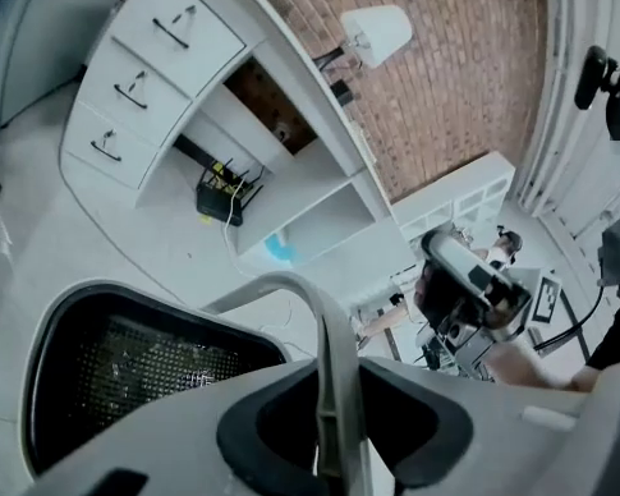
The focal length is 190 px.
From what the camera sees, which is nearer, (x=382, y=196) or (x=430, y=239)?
(x=430, y=239)

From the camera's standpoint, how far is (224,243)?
96.1cm

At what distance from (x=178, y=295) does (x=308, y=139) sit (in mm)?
1071

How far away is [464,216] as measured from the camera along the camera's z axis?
160.0 centimetres

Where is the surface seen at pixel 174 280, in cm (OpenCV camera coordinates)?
(-50.8, 11.1, 65.5)

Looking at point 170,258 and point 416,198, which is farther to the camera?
point 416,198

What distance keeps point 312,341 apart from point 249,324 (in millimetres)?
463

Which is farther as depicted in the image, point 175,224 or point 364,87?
point 364,87

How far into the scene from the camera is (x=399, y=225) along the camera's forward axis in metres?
1.52

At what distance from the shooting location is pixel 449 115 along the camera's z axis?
40.45 inches

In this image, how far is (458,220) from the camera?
1644 millimetres

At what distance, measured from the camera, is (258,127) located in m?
0.88

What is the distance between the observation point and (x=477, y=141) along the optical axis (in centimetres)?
119.0

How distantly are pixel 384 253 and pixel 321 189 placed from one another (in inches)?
37.57

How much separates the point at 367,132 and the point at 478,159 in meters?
1.15

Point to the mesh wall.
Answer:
[123,376]

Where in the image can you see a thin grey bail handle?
(338, 376)

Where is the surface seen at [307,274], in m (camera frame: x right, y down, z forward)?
(-0.027, 0.246, 1.810)

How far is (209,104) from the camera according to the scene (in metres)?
0.74
